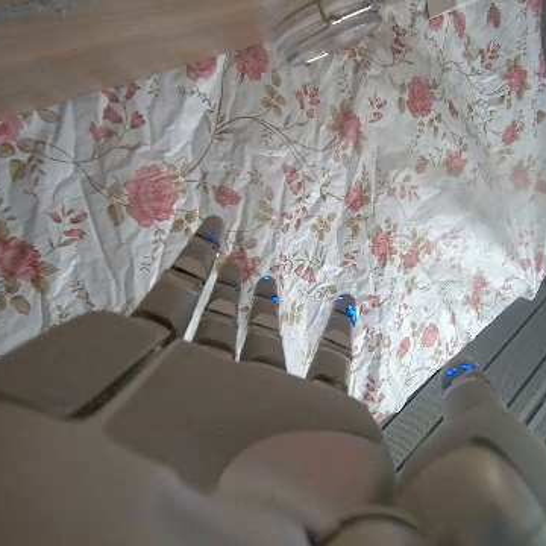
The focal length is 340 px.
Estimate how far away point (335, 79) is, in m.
0.631
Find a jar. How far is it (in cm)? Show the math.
Location: (317, 28)
Endpoints: (272, 32), (369, 32)
Apparent size = 369 - 272 = 97 px
Physical size ≈ 6.2 cm
Distance = focal length * physical size / apparent size = 340 * 6.2 / 97 = 21.7 cm
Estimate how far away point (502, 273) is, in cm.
100.3
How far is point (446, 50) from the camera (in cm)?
79.8
